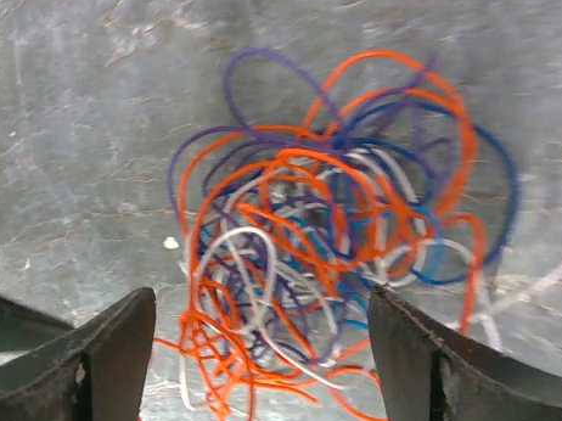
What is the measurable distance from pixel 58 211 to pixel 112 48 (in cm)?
9.1

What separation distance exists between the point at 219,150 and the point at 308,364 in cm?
10.6

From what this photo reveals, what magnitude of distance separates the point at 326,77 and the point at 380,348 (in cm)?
11.4

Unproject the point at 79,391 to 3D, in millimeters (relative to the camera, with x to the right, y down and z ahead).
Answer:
(-39, 35, 88)

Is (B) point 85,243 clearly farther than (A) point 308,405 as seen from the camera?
Yes

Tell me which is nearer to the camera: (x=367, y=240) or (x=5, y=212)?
(x=367, y=240)

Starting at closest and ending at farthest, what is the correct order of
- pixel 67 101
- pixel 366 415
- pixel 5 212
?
pixel 366 415 < pixel 67 101 < pixel 5 212

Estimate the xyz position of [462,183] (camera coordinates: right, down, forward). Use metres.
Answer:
(0.070, -0.010, 0.187)

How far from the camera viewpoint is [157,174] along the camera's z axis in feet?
0.759

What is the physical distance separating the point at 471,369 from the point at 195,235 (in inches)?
6.06

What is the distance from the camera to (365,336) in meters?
0.206

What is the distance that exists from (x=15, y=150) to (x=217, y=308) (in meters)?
0.148

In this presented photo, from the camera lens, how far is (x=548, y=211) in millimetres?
178

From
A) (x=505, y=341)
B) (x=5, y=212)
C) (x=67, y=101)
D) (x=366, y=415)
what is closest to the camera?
(x=505, y=341)

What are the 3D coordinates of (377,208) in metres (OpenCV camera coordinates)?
(0.038, 0.000, 0.191)

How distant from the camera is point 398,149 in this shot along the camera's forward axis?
19.3 cm

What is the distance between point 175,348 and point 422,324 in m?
0.162

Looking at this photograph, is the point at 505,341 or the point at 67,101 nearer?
the point at 505,341

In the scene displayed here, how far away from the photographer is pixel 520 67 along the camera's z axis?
176 millimetres

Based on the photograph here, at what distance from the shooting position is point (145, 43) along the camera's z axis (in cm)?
22.5

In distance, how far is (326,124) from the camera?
202mm

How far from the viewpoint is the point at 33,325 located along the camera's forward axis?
0.171m

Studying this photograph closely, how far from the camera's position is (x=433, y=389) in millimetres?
95
